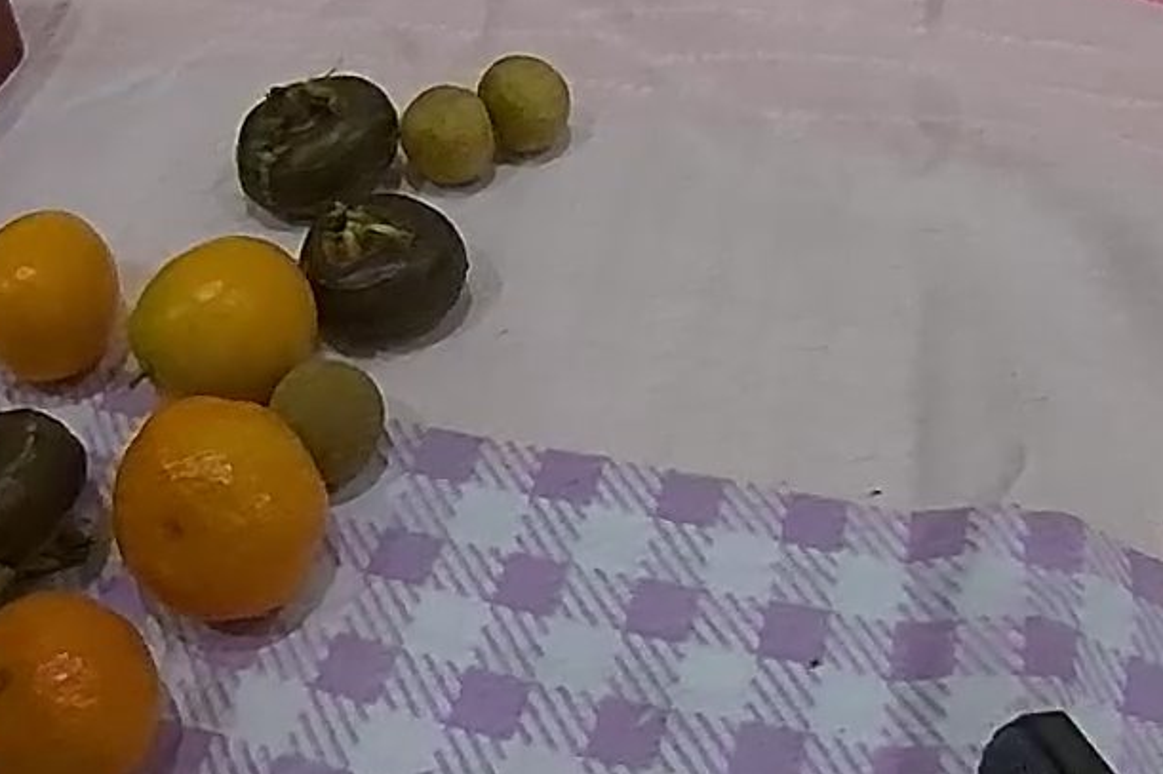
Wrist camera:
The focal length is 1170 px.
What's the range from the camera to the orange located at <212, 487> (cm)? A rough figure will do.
20 cm
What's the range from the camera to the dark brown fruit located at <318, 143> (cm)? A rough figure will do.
28 cm
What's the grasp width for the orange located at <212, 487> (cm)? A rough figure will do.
4 cm
